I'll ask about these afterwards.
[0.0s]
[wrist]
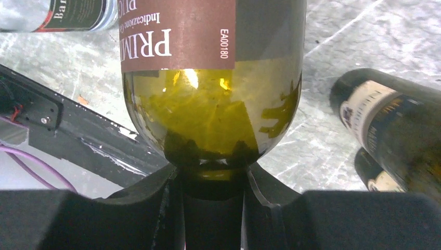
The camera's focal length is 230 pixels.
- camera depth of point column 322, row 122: 13 inches
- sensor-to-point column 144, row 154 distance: 15 inches
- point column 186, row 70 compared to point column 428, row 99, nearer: point column 186, row 70
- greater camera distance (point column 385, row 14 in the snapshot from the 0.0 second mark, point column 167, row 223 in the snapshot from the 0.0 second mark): point column 385, row 14 in the snapshot from the 0.0 second mark
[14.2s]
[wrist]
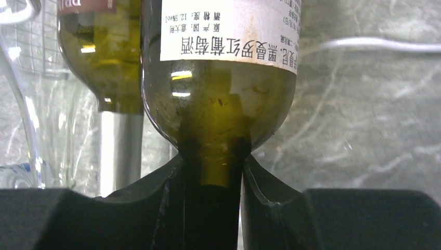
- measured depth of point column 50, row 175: 10 inches
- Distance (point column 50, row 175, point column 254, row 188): 11 inches
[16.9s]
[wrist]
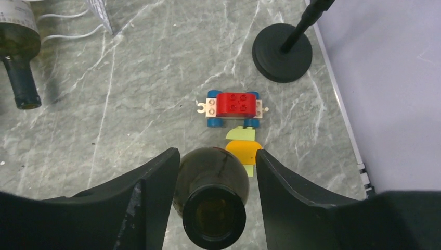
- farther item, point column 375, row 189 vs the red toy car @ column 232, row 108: point column 375, row 189
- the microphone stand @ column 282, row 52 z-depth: 16 inches
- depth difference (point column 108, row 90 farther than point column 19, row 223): 14 inches
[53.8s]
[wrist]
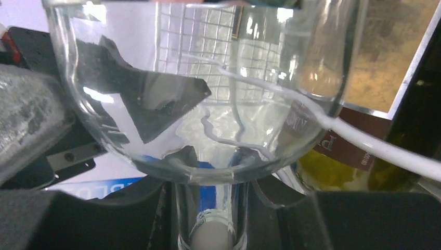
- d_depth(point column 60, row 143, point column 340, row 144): 1 inch
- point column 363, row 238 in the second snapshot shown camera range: 1 inch
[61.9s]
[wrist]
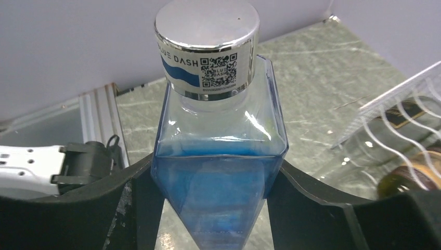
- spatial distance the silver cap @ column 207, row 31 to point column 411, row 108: 19 inches
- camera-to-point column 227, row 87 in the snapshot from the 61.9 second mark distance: 3 inches
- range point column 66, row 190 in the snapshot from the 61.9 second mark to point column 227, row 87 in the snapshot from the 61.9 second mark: 13 inches
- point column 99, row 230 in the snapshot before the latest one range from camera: 2 inches
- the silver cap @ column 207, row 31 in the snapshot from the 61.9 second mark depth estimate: 3 inches
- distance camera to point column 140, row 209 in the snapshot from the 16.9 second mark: 3 inches
